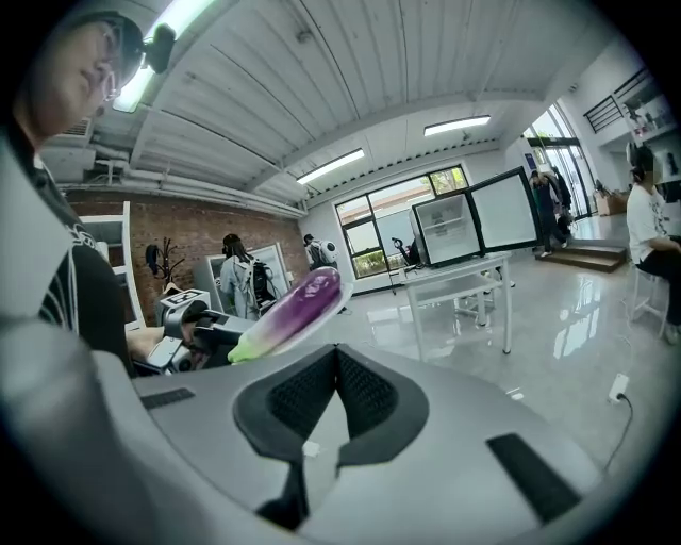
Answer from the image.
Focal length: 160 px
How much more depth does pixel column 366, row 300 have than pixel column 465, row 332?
2.15 metres
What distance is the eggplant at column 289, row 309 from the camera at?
0.17 metres
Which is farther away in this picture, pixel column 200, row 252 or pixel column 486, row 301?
Pixel column 200, row 252
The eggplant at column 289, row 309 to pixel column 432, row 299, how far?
1.16 metres
